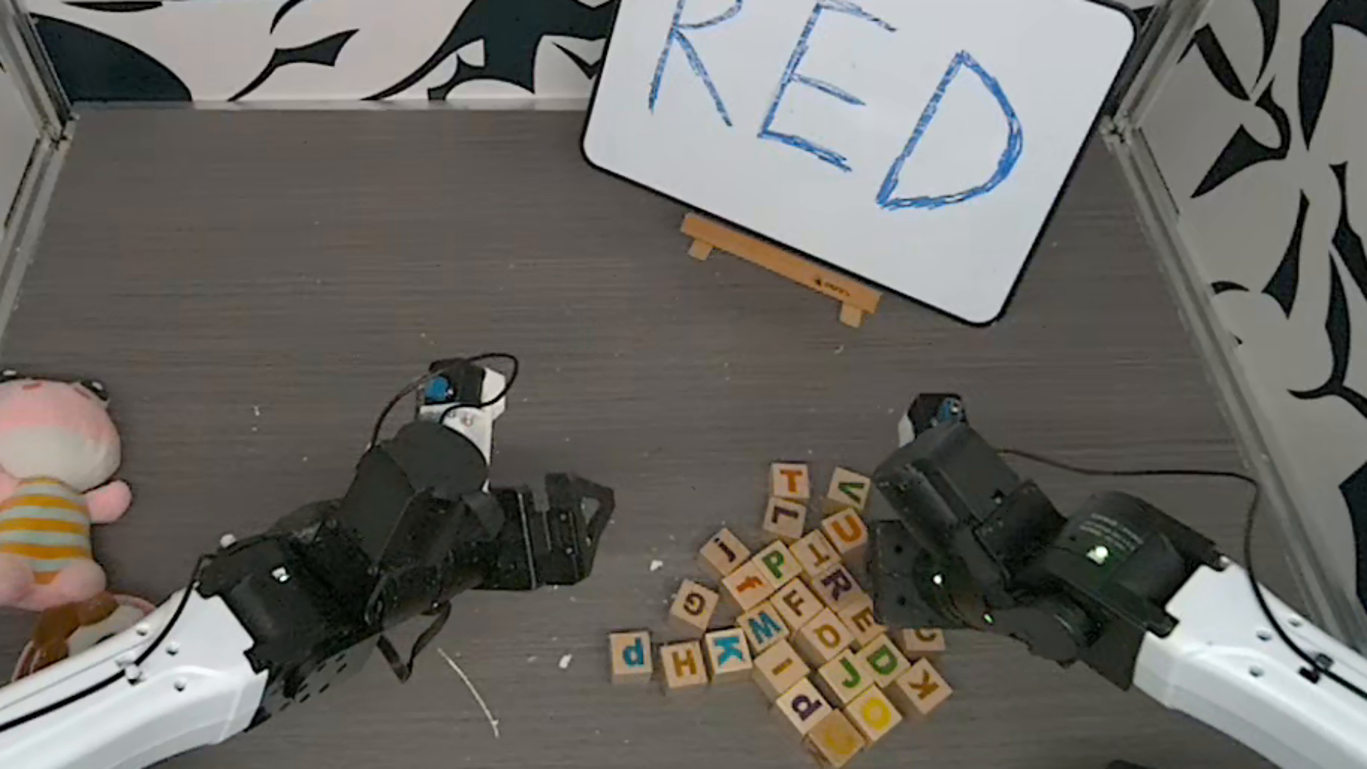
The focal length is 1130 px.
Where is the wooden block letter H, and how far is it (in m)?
(682, 662), 0.834 m
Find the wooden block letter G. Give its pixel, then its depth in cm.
(691, 608), 85.9 cm
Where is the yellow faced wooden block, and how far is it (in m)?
(832, 741), 0.803 m
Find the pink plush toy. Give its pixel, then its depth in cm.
(48, 451), 89.3 cm
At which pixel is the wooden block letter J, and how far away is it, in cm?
(848, 675), 83.1 cm
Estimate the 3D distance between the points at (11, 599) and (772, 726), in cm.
56.4
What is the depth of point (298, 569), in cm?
60.8
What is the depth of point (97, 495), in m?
0.921
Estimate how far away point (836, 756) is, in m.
0.797
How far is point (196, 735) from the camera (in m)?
0.532
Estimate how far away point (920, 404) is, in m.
0.750
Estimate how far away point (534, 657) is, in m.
0.867
